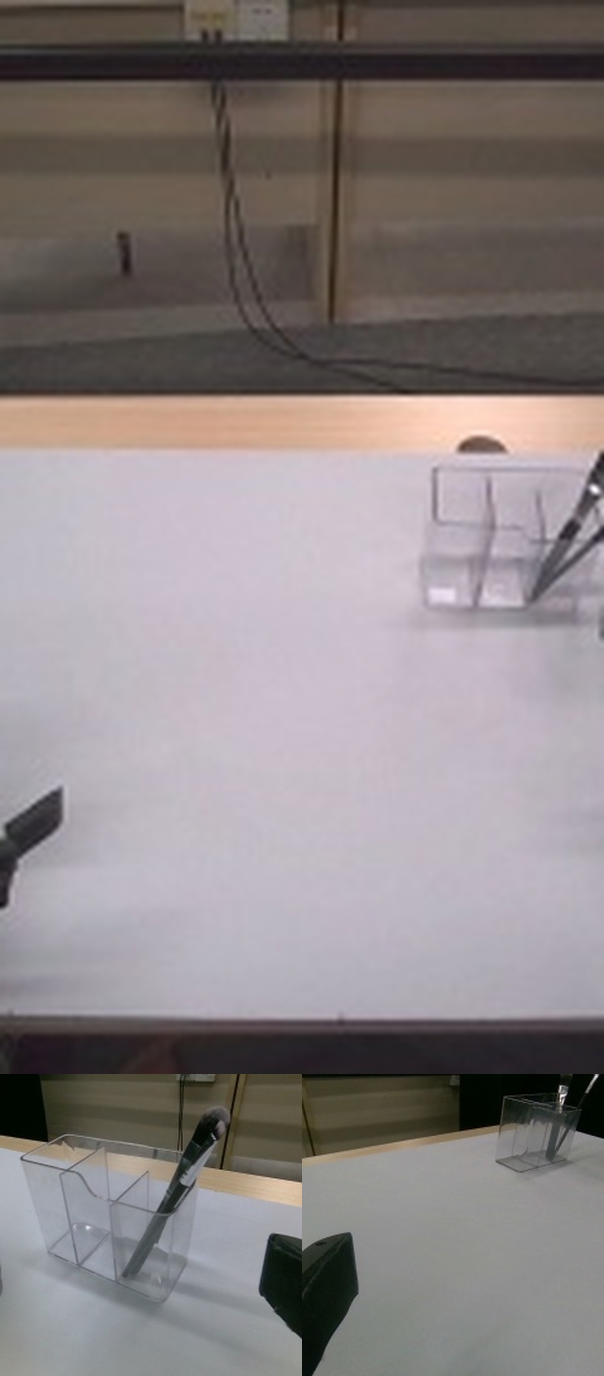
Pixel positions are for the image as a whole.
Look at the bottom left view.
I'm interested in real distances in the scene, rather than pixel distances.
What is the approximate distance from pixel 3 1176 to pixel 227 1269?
33.7 cm

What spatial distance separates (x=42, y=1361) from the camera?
0.576 feet

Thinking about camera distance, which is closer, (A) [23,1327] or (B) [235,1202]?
(A) [23,1327]

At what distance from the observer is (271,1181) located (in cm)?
41.8

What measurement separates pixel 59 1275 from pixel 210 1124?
0.173 m

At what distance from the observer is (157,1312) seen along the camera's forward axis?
212 millimetres

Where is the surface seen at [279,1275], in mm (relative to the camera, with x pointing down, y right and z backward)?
(15, 37, -88)

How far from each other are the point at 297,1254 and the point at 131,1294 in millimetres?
160

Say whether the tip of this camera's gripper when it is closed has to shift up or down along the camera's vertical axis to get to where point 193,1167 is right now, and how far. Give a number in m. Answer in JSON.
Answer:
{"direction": "up", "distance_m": 0.041}

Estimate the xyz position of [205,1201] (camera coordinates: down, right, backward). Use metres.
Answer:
(-0.027, 0.062, -0.336)

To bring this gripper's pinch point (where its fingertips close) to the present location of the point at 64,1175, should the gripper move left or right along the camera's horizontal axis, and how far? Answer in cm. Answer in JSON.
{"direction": "left", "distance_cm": 5.0}

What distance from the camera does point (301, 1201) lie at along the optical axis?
379 mm

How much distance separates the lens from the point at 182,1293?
0.227 meters

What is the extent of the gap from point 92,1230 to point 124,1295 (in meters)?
0.061

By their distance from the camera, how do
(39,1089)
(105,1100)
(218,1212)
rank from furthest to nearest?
(105,1100)
(39,1089)
(218,1212)

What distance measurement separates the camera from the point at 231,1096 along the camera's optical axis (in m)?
1.293

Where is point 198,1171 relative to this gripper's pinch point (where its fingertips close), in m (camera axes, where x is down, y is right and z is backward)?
(-0.040, 0.037, -0.055)

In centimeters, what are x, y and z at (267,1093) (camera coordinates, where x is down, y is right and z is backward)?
(-55.9, 48.5, -125.2)

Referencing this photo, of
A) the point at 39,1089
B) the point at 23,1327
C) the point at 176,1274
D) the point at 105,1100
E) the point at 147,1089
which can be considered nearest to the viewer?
the point at 23,1327

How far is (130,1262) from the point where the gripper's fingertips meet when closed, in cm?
9.6

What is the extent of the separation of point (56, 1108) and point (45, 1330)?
167.8cm

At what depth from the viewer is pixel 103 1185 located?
24.6 cm

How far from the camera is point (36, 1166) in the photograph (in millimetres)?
193

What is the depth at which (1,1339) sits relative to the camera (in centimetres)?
18.5

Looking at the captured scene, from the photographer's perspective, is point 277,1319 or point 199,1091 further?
point 199,1091

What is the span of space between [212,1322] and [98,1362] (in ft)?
0.283

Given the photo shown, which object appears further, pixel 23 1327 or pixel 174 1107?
pixel 174 1107
